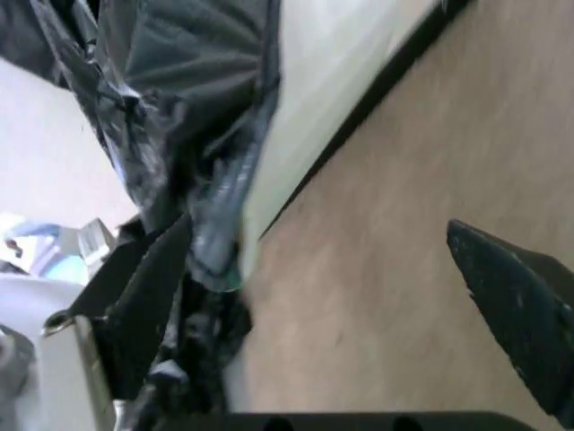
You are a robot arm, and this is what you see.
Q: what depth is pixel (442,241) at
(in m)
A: About 0.481 m.
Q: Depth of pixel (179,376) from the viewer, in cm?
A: About 90.0 cm.
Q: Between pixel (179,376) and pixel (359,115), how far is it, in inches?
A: About 30.4 in.
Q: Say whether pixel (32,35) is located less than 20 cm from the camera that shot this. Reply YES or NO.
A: NO.
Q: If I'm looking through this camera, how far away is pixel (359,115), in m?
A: About 0.636 m.
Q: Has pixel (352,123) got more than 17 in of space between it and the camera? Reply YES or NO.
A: YES.
